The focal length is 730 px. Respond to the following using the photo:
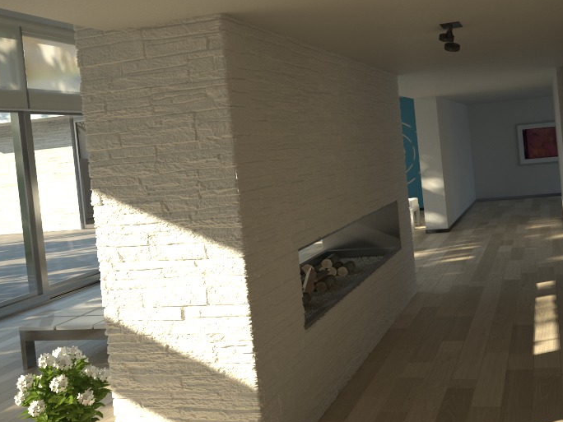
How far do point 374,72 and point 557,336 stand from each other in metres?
2.32

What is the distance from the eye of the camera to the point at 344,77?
15.5ft

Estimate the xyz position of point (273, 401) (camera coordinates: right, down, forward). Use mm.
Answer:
(-31, 817, 3198)

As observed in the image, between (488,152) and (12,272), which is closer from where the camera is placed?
(12,272)

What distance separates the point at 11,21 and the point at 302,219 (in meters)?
5.35

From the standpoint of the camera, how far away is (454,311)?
5.69m

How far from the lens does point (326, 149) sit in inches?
165

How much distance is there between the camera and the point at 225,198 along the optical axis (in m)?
3.02

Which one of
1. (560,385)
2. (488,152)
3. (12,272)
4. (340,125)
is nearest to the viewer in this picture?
(560,385)

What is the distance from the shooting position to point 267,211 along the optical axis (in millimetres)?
3269

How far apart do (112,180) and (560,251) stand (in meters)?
6.01

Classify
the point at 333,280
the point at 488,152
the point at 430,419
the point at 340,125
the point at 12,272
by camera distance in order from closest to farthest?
the point at 430,419 → the point at 340,125 → the point at 333,280 → the point at 12,272 → the point at 488,152

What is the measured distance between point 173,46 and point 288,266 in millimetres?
1153

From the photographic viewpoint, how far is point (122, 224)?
3.20m

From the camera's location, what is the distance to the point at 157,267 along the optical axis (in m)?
3.15

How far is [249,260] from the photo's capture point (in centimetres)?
305

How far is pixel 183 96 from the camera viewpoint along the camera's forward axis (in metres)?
3.03

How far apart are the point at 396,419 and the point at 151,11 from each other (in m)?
2.26

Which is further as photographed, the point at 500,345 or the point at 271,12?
the point at 500,345

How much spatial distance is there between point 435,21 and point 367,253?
2.84 m

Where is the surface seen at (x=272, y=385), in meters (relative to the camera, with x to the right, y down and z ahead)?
(-0.03, 0.75, 3.21)

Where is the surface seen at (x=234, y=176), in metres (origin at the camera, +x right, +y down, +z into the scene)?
(-0.19, -0.14, 2.99)

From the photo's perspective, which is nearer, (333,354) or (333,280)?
(333,354)
